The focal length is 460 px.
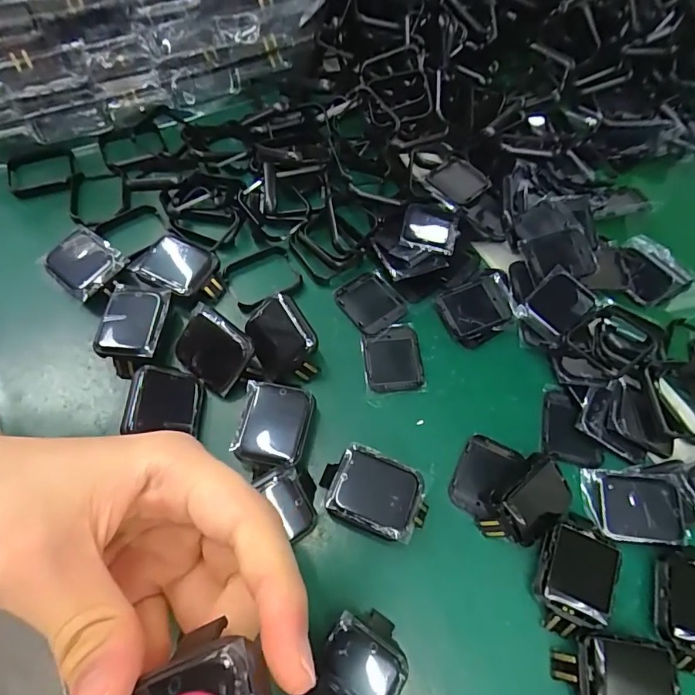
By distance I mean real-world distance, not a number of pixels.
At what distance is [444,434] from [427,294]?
88 millimetres

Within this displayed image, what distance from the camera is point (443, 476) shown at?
0.24 meters

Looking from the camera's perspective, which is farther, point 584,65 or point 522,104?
point 584,65

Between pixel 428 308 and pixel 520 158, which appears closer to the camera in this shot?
pixel 428 308

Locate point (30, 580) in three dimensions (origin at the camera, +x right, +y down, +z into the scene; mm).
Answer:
(-80, 59, 117)

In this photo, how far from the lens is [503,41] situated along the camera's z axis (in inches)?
14.41

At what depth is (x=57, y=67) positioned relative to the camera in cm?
29.8

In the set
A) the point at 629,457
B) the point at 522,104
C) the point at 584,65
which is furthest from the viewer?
the point at 584,65

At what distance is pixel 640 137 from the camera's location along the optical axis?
0.35m

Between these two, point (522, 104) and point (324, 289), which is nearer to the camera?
point (324, 289)

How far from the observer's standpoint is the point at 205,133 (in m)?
0.34

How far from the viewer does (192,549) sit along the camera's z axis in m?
0.15

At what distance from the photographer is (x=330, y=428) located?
0.26m

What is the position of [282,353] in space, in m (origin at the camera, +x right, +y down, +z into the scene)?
(-0.037, 0.003, 0.262)

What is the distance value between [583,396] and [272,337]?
177 mm

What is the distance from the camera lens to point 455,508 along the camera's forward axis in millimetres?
236

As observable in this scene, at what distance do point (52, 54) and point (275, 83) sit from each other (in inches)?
5.91

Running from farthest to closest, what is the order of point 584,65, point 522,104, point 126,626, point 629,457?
point 584,65, point 522,104, point 629,457, point 126,626

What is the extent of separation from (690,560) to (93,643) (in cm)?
24.6

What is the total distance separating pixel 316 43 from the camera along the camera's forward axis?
348 millimetres

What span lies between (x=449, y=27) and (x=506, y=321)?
0.23m

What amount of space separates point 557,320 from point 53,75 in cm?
35.7

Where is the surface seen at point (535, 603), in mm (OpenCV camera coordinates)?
(89, 122, 219)
